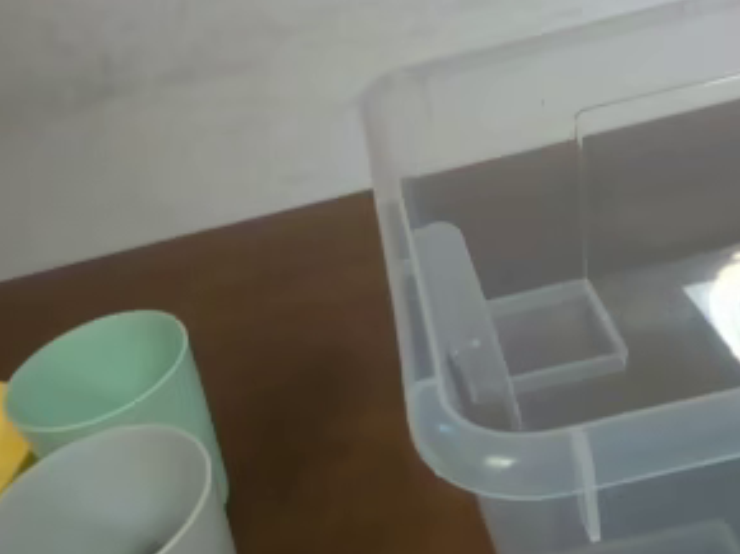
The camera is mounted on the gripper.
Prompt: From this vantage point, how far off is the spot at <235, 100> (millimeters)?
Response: 585 millimeters

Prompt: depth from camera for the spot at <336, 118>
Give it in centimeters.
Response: 59.5 centimeters

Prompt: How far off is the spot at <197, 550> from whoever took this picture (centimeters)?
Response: 24.4 centimeters

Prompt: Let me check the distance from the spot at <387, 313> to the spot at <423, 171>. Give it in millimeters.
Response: 104 millimeters

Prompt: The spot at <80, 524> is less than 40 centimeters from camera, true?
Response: yes

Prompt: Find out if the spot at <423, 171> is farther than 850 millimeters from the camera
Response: no

